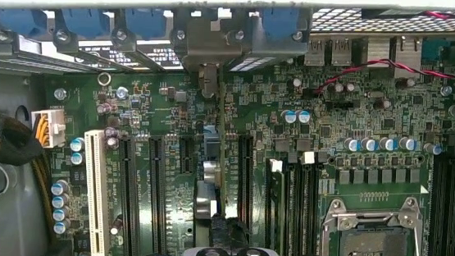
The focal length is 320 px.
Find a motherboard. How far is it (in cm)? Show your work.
Pixel: (322, 168)
Endpoints: (51, 161), (433, 177)
Size in pixels = √((433 − 51)² + (177 − 161)²) = 382 px
True size ≈ 27.5 cm
Depth = focal length × true size / size in pixels = 320 × 27.5 / 382 = 23.0 cm
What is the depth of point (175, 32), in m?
0.110
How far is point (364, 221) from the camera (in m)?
0.234
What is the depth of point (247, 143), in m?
0.223
